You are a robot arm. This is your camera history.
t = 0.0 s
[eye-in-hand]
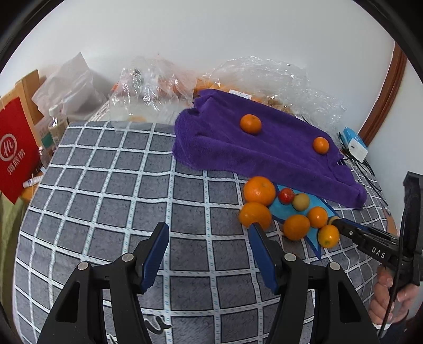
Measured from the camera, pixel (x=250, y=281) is 13.5 cm away.
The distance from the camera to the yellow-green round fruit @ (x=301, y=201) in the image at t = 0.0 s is 19.3 cm.
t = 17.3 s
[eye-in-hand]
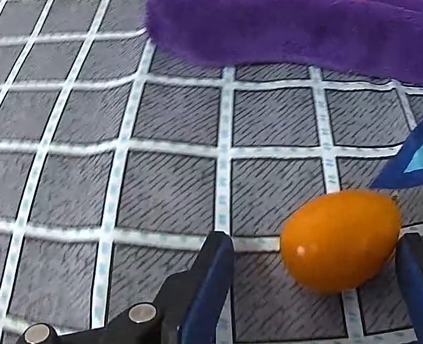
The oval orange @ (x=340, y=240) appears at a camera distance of 9.8 cm.
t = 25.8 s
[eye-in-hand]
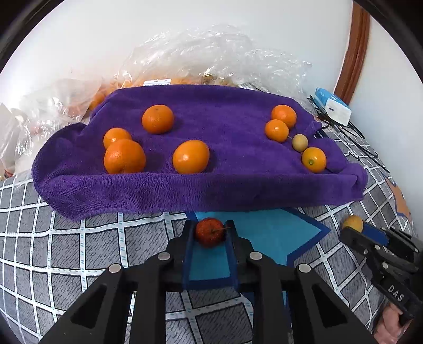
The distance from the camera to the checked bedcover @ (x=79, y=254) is 9.5 cm.
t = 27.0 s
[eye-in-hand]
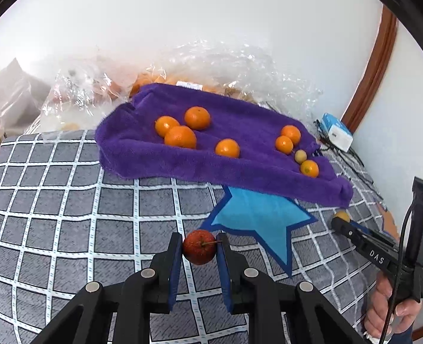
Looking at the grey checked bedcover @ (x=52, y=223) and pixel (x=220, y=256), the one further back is the grey checked bedcover @ (x=52, y=223).
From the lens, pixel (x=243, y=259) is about 8.4 cm away.
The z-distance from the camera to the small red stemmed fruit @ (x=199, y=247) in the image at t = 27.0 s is 10.1 cm.
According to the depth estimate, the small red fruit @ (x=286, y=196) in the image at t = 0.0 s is 19.7 cm from the camera.
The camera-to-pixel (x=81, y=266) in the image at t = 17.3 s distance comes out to 12.7 cm.
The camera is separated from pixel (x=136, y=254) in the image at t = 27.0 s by 13.5 cm.
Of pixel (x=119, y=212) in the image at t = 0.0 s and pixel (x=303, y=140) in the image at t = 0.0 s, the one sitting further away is pixel (x=303, y=140) in the image at t = 0.0 s.
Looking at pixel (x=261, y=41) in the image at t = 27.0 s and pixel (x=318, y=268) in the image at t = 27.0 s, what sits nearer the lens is pixel (x=318, y=268) in the image at t = 27.0 s.
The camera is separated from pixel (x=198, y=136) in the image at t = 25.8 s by 19.1 cm.
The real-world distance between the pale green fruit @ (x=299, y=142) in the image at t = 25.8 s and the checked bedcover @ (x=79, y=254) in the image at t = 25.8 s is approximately 27.2 cm.
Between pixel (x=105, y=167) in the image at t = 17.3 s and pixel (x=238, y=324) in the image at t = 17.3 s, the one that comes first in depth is pixel (x=238, y=324) in the image at t = 17.3 s.
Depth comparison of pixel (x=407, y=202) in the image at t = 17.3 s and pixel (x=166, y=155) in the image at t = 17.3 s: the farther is pixel (x=166, y=155) in the image at t = 17.3 s.
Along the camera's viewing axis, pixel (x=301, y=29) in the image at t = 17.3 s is 15.9 cm out.
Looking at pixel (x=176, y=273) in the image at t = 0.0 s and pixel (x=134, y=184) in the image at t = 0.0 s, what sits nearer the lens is pixel (x=176, y=273) in the image at t = 0.0 s.
